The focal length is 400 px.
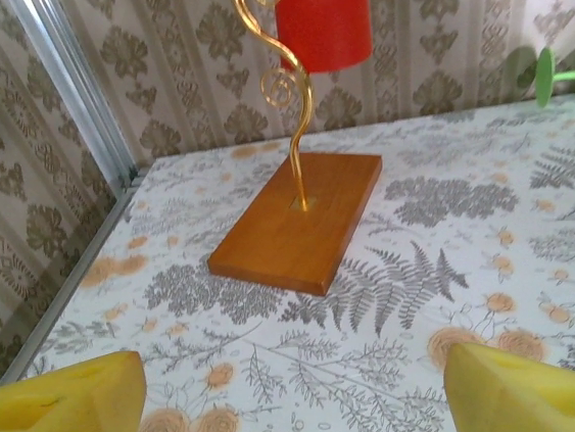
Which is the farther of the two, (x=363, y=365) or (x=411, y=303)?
(x=411, y=303)

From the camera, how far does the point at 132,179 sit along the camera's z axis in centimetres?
65.2

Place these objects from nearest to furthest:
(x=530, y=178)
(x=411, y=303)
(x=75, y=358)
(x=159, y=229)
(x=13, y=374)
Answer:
(x=411, y=303)
(x=75, y=358)
(x=13, y=374)
(x=530, y=178)
(x=159, y=229)

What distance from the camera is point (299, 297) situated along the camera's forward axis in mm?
347

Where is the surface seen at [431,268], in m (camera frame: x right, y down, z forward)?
(0.125, 0.045, 0.345)

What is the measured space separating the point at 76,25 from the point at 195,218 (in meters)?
0.32

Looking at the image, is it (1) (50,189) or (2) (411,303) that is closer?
(2) (411,303)

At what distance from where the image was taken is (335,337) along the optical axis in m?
0.31

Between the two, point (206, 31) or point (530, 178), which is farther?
point (206, 31)

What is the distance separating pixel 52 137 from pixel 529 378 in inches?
23.51

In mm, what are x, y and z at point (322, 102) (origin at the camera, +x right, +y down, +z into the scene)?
(51, -166, 586)

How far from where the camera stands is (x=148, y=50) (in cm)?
55.5

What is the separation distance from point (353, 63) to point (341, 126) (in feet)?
0.88

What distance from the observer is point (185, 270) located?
406 mm

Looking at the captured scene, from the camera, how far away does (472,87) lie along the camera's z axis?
1.834ft

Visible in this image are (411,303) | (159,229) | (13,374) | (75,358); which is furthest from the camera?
(159,229)

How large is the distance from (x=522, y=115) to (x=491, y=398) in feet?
1.81

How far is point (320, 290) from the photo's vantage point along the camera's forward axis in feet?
1.11

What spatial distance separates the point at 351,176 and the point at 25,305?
1.312 feet

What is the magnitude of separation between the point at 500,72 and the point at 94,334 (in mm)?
591

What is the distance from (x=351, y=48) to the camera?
33.5cm

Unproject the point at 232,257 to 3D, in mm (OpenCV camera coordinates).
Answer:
(-53, 40, 382)

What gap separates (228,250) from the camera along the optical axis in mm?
391
